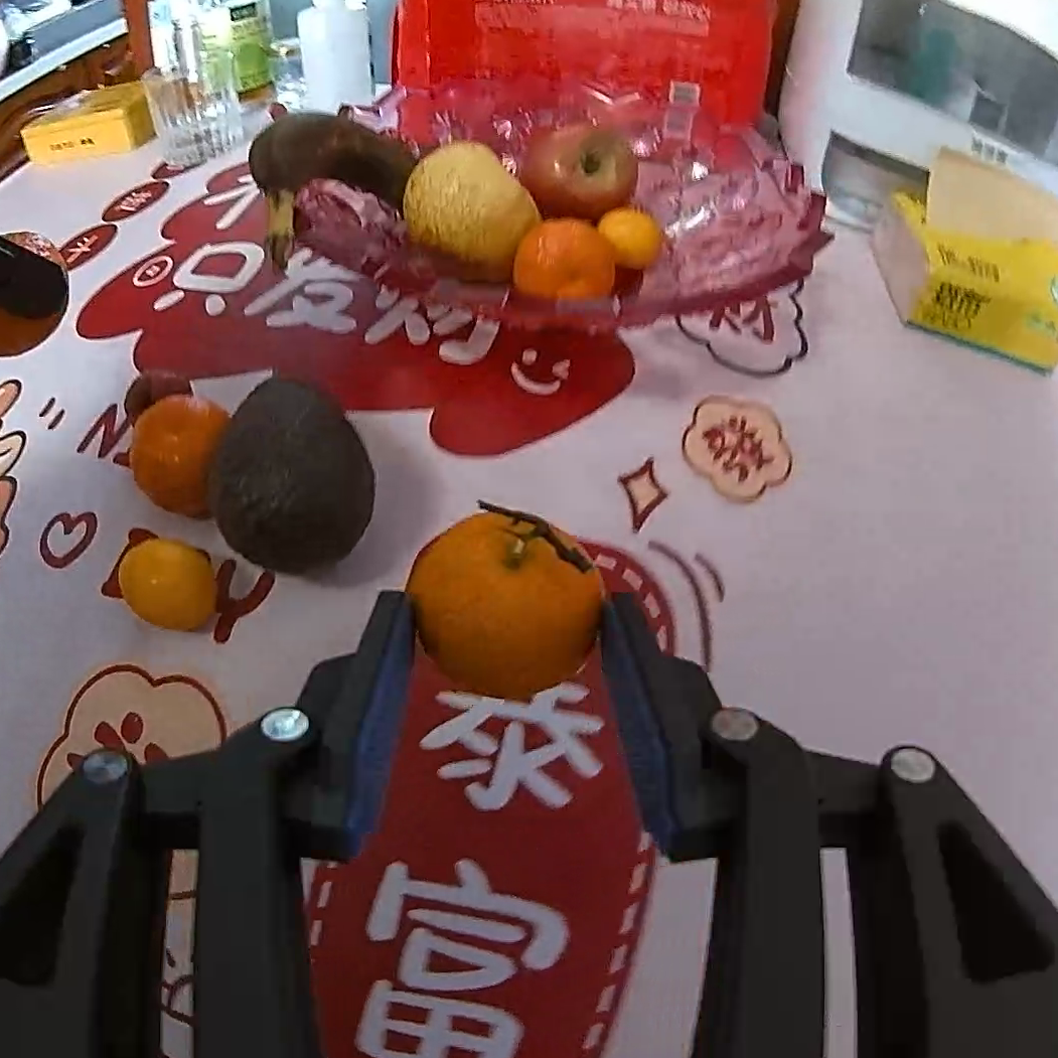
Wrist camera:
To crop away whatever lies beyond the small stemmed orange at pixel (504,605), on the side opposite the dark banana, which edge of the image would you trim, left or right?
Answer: right
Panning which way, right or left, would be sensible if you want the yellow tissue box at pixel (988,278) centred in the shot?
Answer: right
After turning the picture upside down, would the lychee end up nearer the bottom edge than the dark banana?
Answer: no
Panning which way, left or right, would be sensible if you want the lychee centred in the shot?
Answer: left
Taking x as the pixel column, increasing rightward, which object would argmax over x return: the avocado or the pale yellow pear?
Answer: the pale yellow pear
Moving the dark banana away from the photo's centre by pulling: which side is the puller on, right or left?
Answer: left
